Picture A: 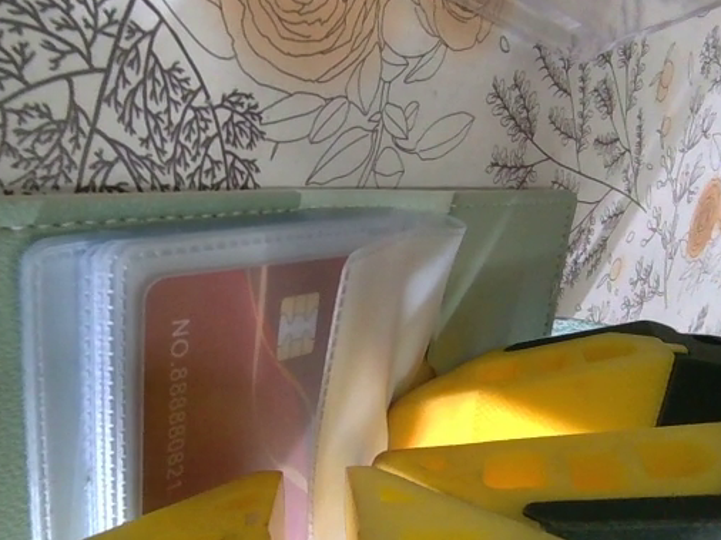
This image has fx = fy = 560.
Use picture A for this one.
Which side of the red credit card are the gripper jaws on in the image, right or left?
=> right
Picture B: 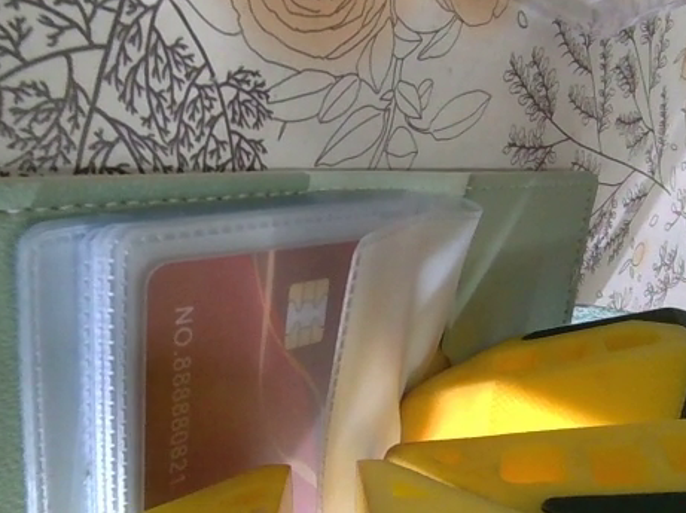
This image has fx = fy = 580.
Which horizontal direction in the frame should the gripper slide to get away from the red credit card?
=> right
